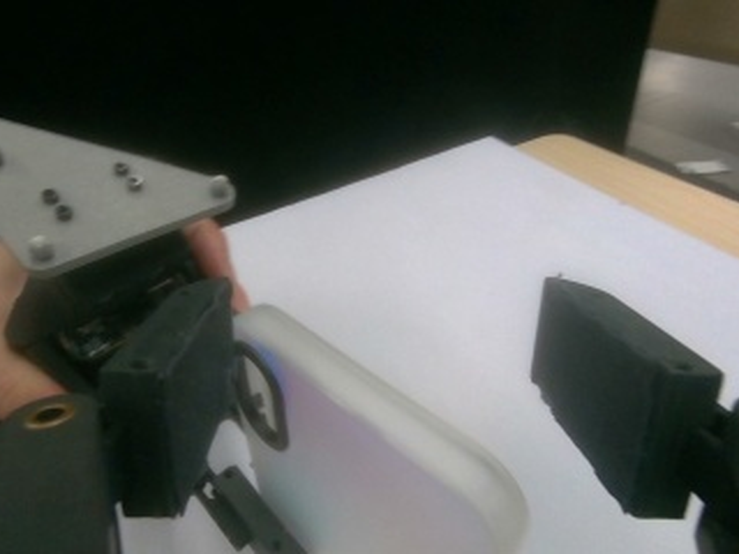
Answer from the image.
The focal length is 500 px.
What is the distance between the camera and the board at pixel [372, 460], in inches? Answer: 3.5 in.
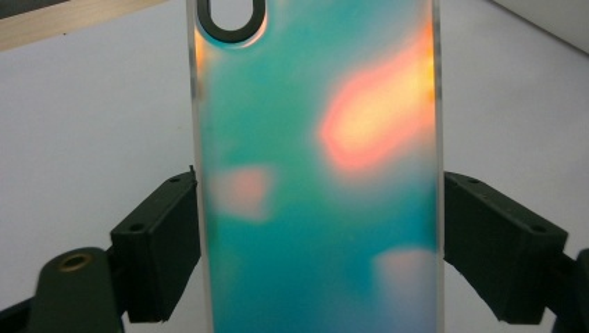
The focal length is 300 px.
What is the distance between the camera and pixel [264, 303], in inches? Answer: 3.1 in.
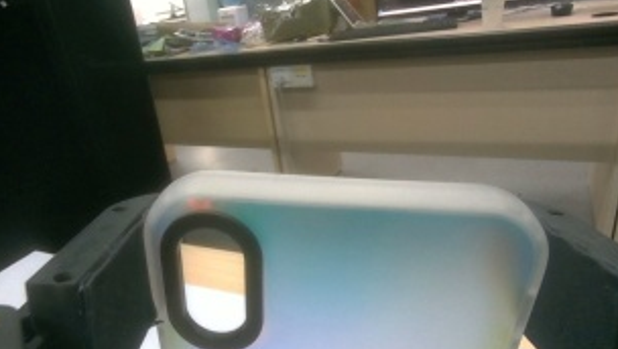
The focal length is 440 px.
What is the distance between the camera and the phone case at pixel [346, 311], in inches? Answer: 3.2 in.
